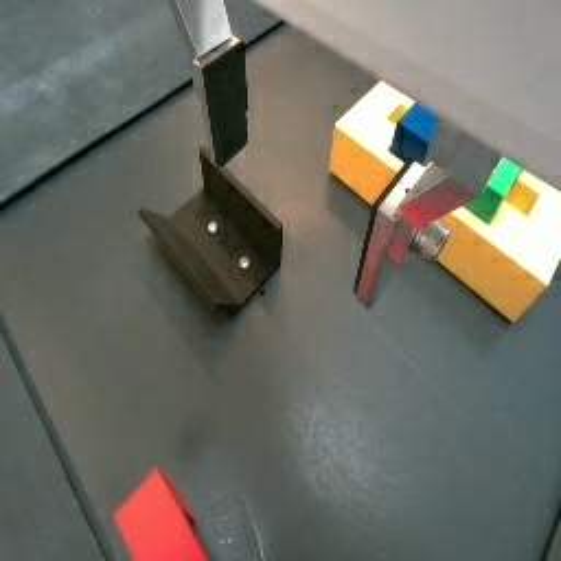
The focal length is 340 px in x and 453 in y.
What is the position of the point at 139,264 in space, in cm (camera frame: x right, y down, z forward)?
(-14.3, -1.3, 36.1)

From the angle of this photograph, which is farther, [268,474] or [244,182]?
[244,182]

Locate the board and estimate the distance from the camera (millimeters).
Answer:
[491, 264], 315 millimeters

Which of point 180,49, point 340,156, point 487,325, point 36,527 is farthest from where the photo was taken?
point 180,49

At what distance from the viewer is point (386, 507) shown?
0.263 meters

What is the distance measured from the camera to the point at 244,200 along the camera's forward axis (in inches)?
13.40

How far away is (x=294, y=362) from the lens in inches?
12.39

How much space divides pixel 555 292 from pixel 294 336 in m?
0.270

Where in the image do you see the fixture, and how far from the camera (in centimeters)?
(220, 239), 36.6 centimeters

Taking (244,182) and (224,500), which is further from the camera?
(244,182)

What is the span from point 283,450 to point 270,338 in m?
0.078

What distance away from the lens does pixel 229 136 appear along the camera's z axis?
17.6 cm

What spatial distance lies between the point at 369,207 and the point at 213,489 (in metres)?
0.276

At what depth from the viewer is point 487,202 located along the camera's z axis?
306mm

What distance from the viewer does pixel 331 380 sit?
0.307 m

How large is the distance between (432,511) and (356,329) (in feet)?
0.416

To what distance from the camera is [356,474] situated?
10.76 inches

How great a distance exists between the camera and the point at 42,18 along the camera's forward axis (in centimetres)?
40.4

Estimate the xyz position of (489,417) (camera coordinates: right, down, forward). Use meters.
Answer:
(0.186, 0.089, 0.293)
